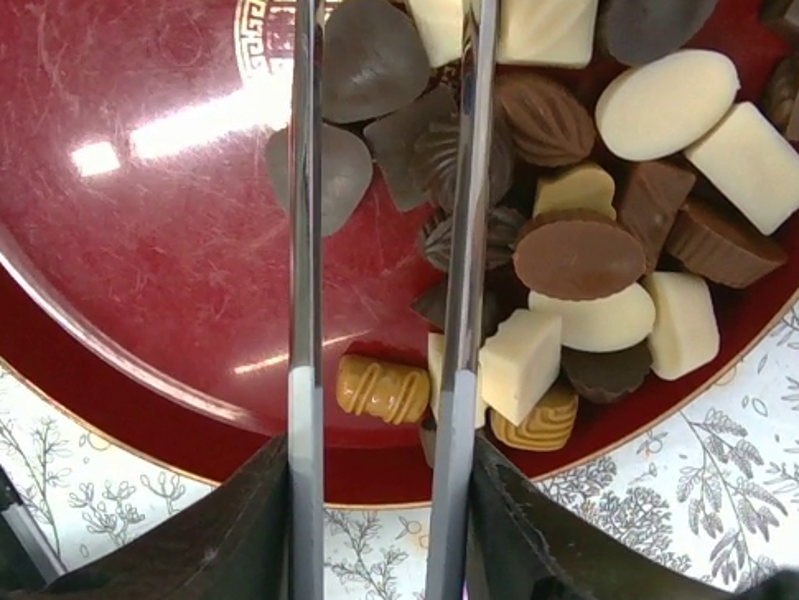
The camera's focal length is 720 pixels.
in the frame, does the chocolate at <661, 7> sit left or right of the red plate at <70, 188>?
right
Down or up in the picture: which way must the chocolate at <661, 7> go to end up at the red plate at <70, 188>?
down
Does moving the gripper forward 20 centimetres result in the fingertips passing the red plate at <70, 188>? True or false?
true
